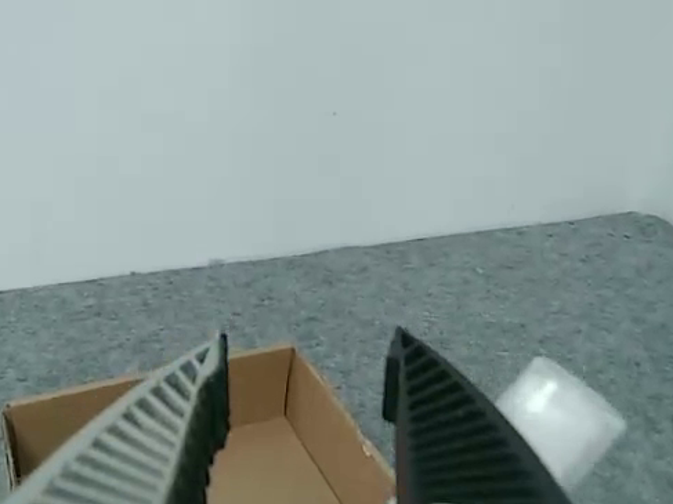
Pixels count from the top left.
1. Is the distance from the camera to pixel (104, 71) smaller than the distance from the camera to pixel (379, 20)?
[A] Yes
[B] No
[A]
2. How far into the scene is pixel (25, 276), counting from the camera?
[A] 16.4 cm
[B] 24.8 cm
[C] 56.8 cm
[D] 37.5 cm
[C]
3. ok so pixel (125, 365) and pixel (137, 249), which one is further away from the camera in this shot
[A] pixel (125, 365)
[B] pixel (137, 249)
[B]
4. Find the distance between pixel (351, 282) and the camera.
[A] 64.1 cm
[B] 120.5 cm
[A]
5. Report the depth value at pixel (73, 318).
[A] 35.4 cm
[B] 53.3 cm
[B]
